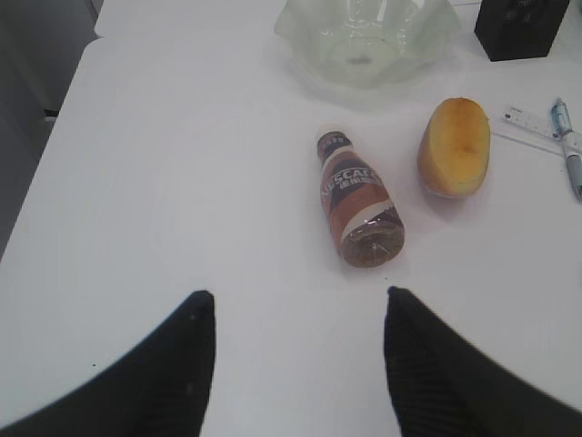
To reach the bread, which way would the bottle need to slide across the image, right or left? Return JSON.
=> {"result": "right"}
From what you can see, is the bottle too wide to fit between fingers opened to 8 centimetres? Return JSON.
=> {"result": false}
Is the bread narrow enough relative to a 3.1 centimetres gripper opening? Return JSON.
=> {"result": false}
